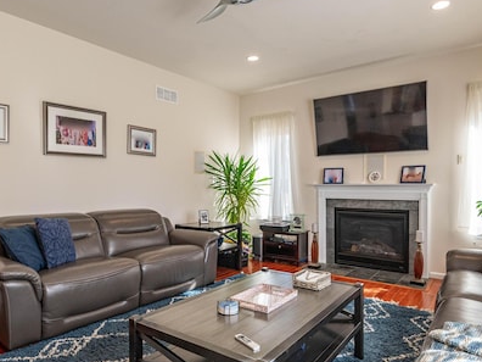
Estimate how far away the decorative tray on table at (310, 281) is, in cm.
234.6
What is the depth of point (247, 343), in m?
1.508
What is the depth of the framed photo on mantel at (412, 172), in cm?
434.8
